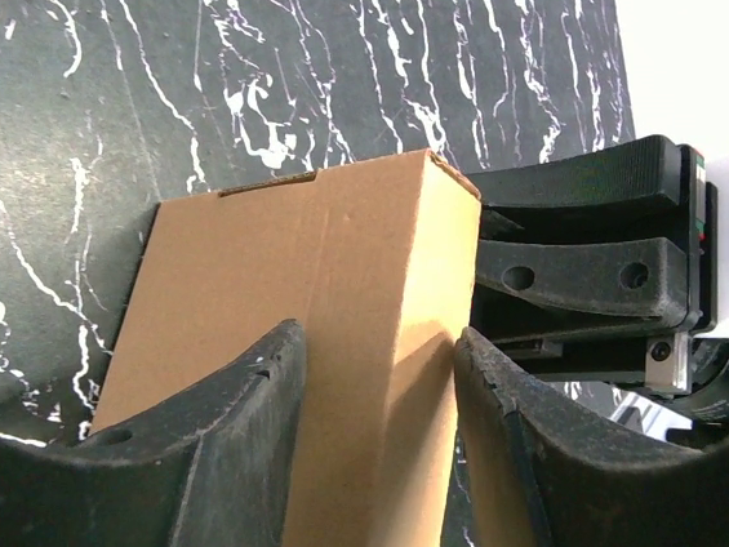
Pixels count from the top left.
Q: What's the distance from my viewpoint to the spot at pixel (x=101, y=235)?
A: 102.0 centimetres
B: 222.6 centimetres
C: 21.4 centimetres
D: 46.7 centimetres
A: C
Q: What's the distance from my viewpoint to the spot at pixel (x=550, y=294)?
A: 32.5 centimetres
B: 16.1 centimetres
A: B
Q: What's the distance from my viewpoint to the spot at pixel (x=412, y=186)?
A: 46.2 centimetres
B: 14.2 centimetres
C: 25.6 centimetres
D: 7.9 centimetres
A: B
